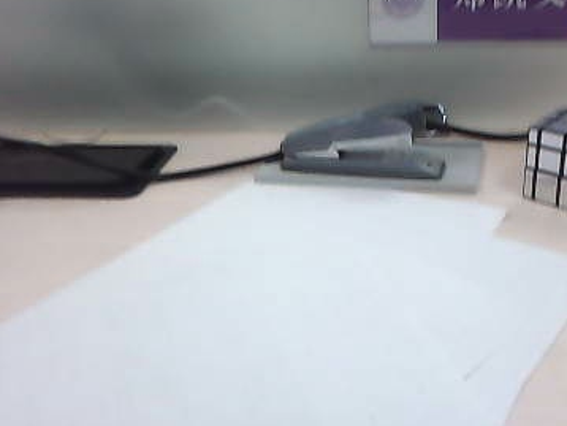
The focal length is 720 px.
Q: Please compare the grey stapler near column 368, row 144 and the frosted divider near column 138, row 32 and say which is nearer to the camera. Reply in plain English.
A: Of the grey stapler near column 368, row 144 and the frosted divider near column 138, row 32, the lower depth value goes to the grey stapler.
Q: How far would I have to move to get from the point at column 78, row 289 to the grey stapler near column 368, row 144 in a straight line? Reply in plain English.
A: In the real scene, the point at column 78, row 289 and the grey stapler near column 368, row 144 are separated by 24.3 cm, point to point.
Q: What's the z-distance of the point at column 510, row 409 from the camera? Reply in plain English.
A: The camera sees the point at column 510, row 409 at a depth of 33.3 cm.
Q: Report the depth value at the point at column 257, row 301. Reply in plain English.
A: The range from the camera to the point at column 257, row 301 is 43.3 cm.
